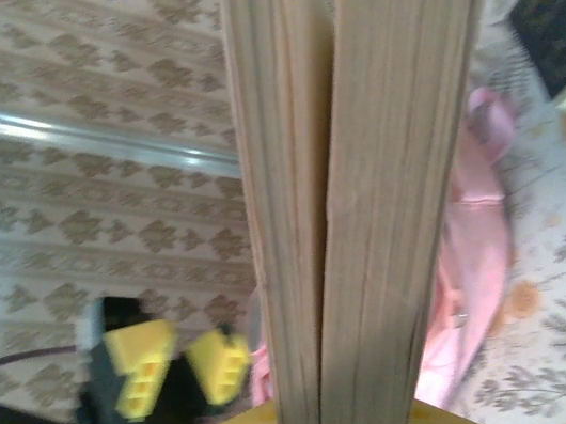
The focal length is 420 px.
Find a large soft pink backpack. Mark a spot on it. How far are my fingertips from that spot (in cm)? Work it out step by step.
Where the fingertips would meet: pixel (341, 413), depth: about 9.3 cm
Large soft pink backpack: pixel (474, 254), depth: about 31.0 cm
Ahead = object depth - fingertip depth = 31.0 - 9.3 = 21.7 cm
Right of the fingertips: about 10.2 cm
Down from the fingertips: about -3.6 cm
Straight-line distance = sqrt(ahead^2 + right^2 + down^2) = sqrt(21.7^2 + 10.2^2 + (-3.6)^2) = 24.2 cm
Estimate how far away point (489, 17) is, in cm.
40.0
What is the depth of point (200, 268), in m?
0.84
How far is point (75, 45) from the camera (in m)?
0.62
